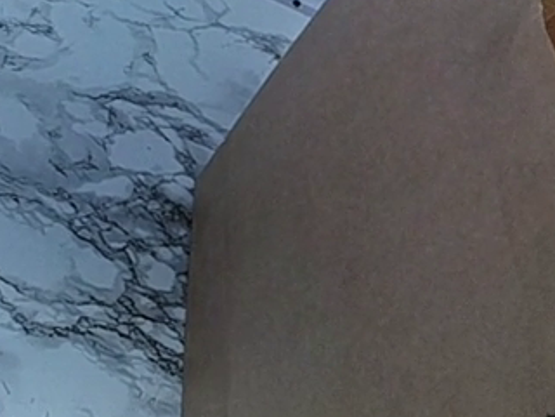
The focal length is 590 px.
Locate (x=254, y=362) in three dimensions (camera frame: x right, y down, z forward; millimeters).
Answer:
(-11, 75, 281)

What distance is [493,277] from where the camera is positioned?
0.508 feet

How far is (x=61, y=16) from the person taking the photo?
0.450 m

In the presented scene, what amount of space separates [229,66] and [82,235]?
0.723 ft

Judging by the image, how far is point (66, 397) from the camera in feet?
1.073

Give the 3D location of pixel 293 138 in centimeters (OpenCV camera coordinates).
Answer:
(0.8, -3.5, 29.3)

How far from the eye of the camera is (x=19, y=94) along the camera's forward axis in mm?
401

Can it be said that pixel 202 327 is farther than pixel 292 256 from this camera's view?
Yes

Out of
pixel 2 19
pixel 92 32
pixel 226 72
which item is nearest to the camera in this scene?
pixel 2 19

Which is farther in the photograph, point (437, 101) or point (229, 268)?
point (229, 268)

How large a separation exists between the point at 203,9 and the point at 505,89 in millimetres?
428

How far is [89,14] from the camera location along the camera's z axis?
46.6 centimetres

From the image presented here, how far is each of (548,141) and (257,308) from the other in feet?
0.598

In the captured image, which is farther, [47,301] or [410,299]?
[47,301]

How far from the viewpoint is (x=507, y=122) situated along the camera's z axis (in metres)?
0.160

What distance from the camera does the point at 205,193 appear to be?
40.6 centimetres

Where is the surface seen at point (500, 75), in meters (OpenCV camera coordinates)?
(0.068, -0.040, 0.167)

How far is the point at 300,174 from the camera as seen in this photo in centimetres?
27.8

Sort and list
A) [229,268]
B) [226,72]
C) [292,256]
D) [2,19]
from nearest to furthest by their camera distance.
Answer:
1. [292,256]
2. [229,268]
3. [2,19]
4. [226,72]

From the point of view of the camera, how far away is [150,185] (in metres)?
0.424

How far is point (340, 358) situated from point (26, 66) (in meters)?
0.334

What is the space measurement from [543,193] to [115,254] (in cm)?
30.3

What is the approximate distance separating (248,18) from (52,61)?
8.50 inches
